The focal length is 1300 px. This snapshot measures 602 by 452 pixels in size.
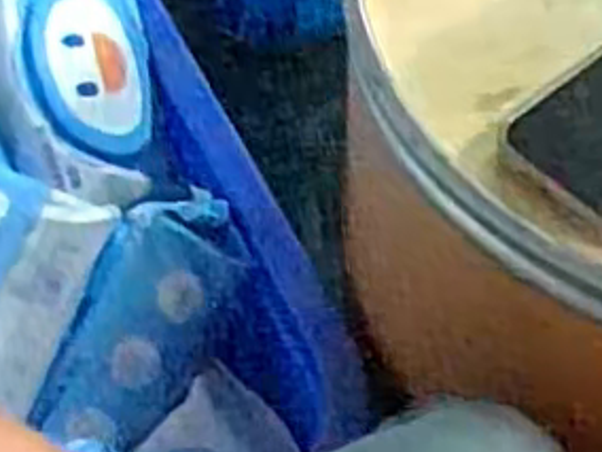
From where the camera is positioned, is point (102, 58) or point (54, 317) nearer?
point (54, 317)

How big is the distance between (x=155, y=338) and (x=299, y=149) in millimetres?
670

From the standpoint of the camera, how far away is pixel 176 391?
2.340 ft

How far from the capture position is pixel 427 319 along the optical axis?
690mm

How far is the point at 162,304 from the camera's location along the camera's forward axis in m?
0.714

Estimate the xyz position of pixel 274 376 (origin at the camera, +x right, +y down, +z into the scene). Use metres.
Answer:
(-0.015, 0.083, 0.713)

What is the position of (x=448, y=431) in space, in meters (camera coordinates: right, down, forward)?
(0.056, 0.078, 0.491)

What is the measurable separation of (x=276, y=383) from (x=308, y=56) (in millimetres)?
700

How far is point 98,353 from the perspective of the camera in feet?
2.339

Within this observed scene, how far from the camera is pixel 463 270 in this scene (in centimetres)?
67.8

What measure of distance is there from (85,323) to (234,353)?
0.083 meters

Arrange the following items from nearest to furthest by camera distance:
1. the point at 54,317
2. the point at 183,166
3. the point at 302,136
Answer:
the point at 54,317 → the point at 183,166 → the point at 302,136

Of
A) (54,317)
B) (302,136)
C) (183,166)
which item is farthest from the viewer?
(302,136)

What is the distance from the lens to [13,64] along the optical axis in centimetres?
79.3

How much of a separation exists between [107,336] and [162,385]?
0.132 feet

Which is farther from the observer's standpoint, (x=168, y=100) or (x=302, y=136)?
(x=302, y=136)

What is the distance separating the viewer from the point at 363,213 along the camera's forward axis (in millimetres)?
680

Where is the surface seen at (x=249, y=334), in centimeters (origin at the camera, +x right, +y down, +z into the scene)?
(-2.9, 5.9, 71.5)

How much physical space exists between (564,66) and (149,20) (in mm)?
365

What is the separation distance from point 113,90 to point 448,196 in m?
0.357

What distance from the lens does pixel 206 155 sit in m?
0.795

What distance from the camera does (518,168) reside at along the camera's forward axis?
0.494m

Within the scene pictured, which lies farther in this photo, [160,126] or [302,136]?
[302,136]
